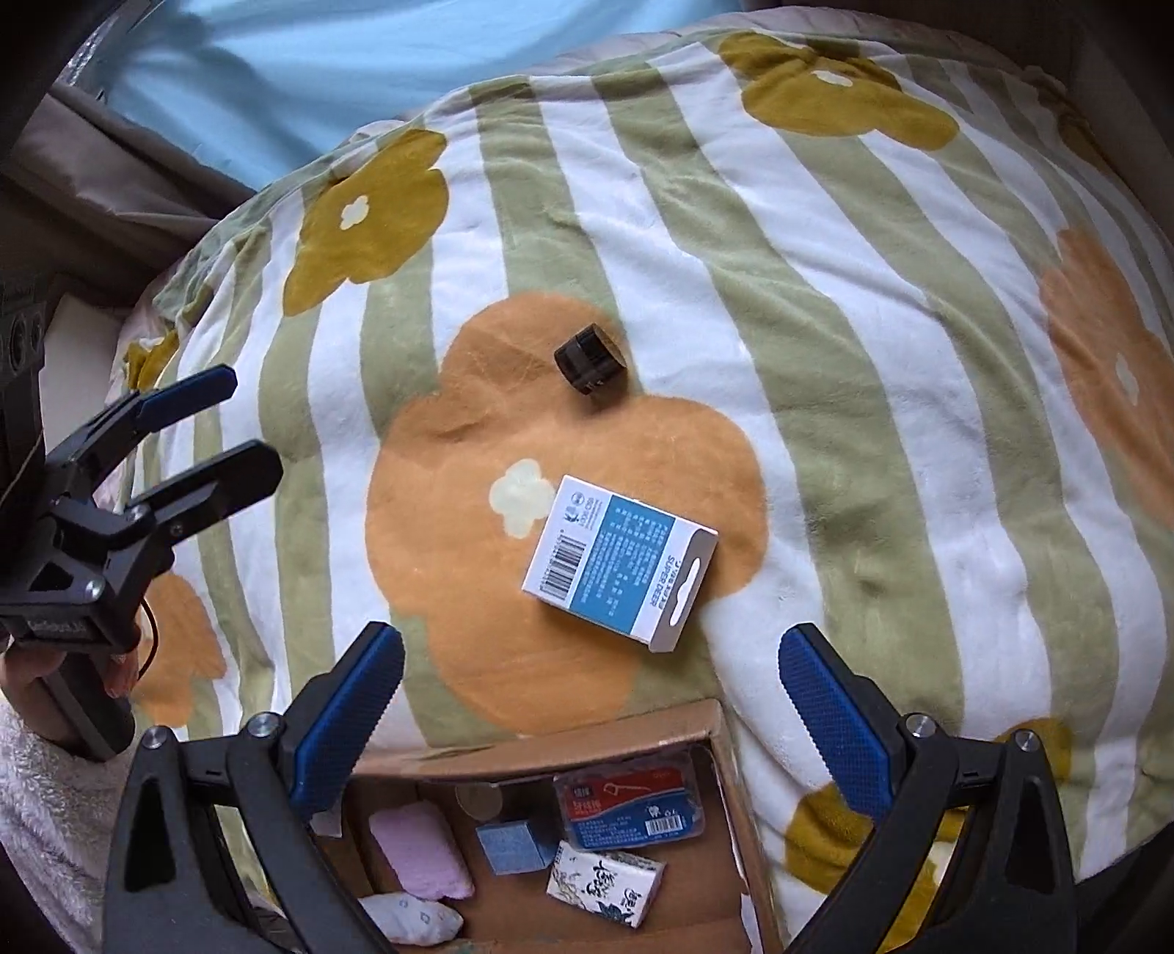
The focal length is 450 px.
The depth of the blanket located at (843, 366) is 21.9 cm.
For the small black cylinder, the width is 3.5 cm.
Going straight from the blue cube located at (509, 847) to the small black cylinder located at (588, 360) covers 29.4 cm.
